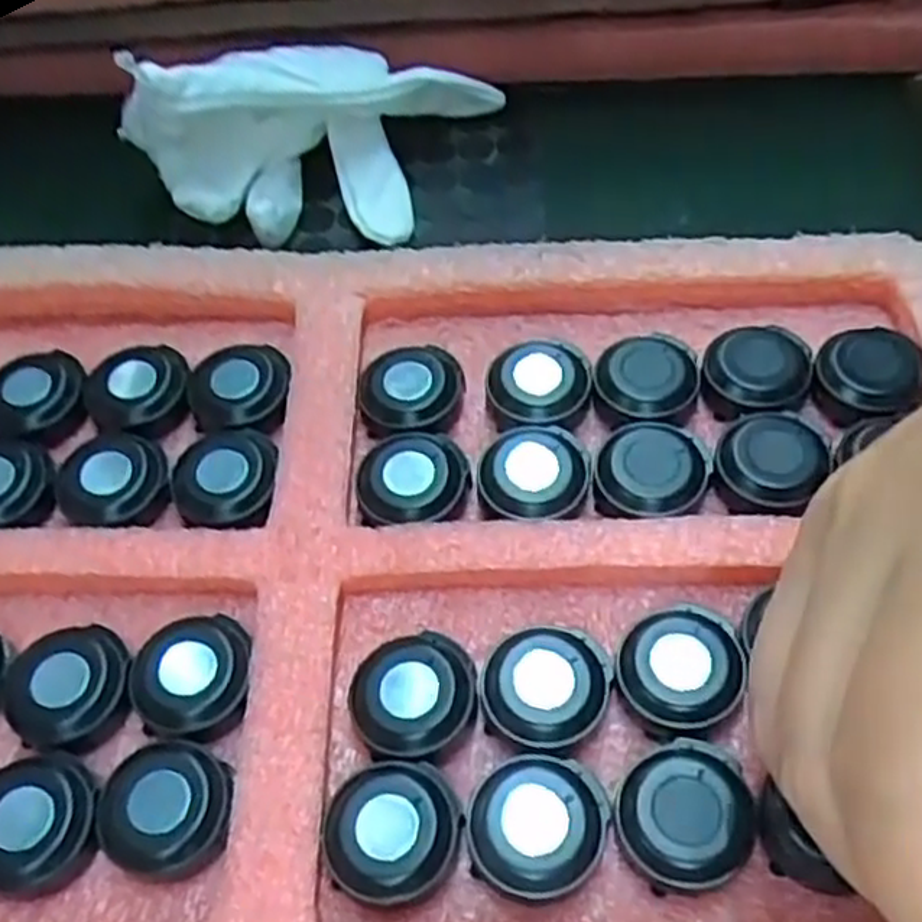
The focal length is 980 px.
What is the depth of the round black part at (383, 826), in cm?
21.7
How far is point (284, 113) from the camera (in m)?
0.309
